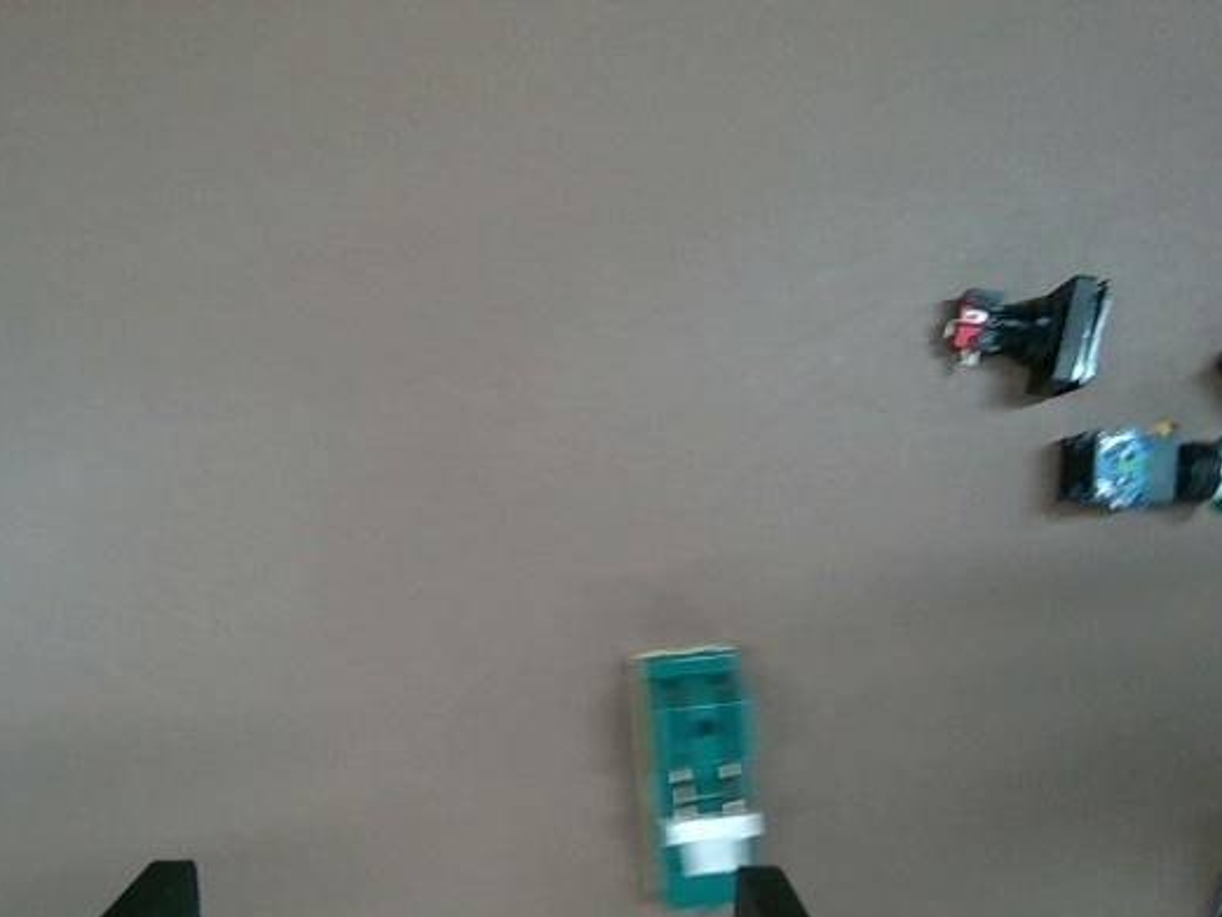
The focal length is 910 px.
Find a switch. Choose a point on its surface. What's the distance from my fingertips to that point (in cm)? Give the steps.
Where the fingertips would meet: at (466, 916), depth ≈ 16.4 cm
Switch: at (697, 770), depth ≈ 40.3 cm
Forward = object depth − fingertip depth = 40.3 − 16.4 = 23.9 cm
Right of the fingertips ≈ 8.8 cm
Down from the fingertips ≈ 2.5 cm
Distance = √(forward² + right² + down²) = √(23.9² + 8.8² + 2.5²) = 25.6 cm
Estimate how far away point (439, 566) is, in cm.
44.1
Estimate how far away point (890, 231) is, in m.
0.440
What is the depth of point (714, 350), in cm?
44.0
